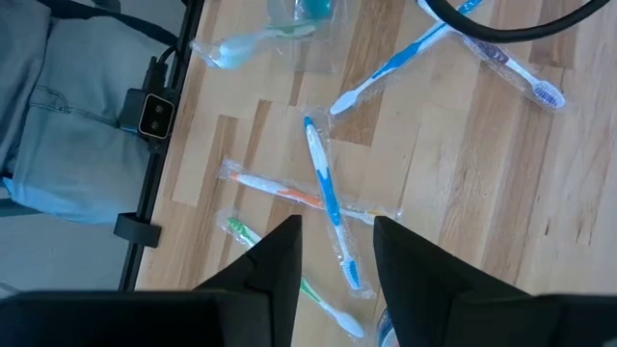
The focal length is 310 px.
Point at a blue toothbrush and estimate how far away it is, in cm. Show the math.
Location: (315, 147)
Edge pixels: (308, 117), (355, 289)
Span in the image = sqrt((355 - 308)**2 + (289 - 117)**2) = 178 px
Physical span ~ 18.7 cm
Distance = focal length * physical span / span in the image = 310 * 18.7 / 178 = 32.6 cm
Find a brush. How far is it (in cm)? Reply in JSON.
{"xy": [241, 230], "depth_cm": 34.7}
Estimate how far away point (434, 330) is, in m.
0.065
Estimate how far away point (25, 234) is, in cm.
126.2
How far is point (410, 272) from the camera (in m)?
0.075
